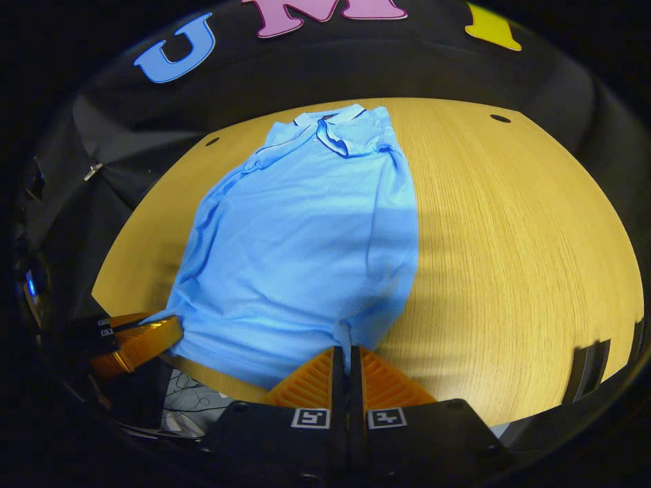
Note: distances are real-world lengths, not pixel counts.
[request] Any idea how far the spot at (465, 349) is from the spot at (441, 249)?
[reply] ~0.104 m
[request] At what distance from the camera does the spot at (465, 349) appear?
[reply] ~0.128 m
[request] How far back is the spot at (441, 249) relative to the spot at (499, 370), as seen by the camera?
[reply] ~0.080 m
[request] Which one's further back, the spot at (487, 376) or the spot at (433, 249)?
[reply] the spot at (433, 249)
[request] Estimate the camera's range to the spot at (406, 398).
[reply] ~0.074 m
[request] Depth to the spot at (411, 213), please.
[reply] ~0.215 m
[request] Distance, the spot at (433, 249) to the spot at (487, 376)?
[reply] ~0.139 m
